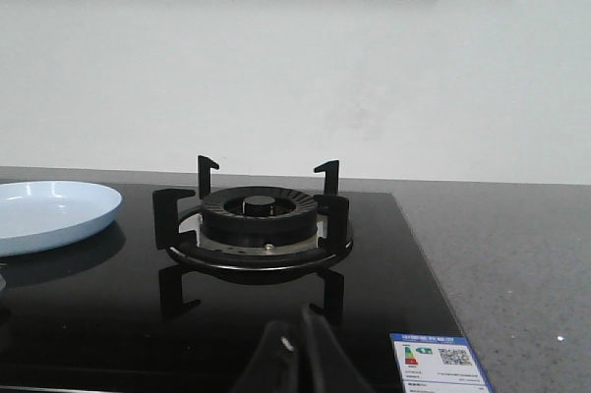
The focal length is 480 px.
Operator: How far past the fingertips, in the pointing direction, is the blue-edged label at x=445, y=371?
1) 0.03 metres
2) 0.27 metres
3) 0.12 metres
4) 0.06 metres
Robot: 3
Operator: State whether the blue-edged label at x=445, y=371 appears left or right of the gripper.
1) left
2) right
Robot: 2
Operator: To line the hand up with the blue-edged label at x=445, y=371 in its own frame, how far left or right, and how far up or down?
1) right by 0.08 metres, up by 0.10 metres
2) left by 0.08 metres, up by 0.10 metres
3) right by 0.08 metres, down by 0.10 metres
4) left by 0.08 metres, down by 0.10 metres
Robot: 3
